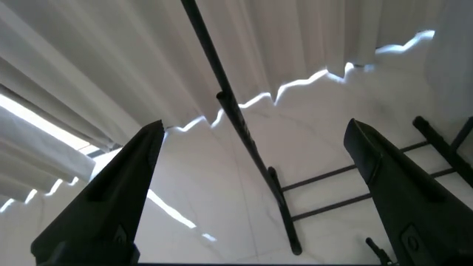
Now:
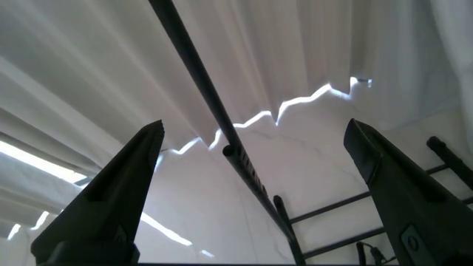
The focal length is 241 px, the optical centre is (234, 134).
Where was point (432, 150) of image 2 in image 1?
[417, 128]
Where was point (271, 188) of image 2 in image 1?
[267, 162]
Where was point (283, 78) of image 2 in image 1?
[282, 61]
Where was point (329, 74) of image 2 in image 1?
[326, 60]
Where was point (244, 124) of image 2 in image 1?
[245, 104]
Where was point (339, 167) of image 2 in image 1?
[330, 143]
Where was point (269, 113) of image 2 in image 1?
[268, 94]
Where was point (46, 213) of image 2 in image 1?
[60, 181]
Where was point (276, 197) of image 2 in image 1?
[270, 168]
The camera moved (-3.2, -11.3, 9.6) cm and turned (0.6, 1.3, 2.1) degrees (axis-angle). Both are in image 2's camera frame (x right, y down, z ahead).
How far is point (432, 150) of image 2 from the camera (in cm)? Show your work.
In image 1: (417, 128)
Lens distortion: small
With the camera's turn undone = (417, 128) rotated by (-0.6, -1.3, -2.1) degrees = (408, 124)
Disparity in y = 124 − 150 = -26 px
Pixels from centre = 124 − 134 = -10 px
Depth = (focal length × move down − pixels from centre × move ahead) ÷ disparity = (241 × (-11.3) − (-10) × 9.6) ÷ (-26) = (-2723.3 − (-96)) ÷ (-26) = -2627.3 ÷ (-26) = 101.1 cm
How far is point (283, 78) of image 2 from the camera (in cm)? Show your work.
In image 1: (282, 61)
Lens distortion: small
With the camera's turn undone = (282, 61) rotated by (-0.6, -1.3, -2.1) degrees = (274, 62)
Disparity in y = 62 − 78 = -16 px
Pixels from centre = 62 − 134 = -72 px
Depth = (focal length × move down − pixels from centre × move ahead) ÷ disparity = (241 × (-11.3) − (-72) × 9.6) ÷ (-16) = (-2723.3 − (-691.2)) ÷ (-16) = -2032.1 ÷ (-16) = 127.0 cm
